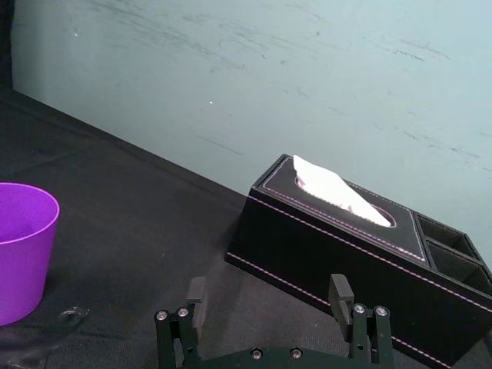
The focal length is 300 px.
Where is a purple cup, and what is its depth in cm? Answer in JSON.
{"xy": [23, 254], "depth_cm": 17.2}
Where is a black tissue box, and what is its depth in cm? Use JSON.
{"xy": [346, 254], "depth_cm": 27.3}
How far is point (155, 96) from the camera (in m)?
0.739
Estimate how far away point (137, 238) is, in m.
0.312
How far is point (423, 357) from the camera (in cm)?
28.4
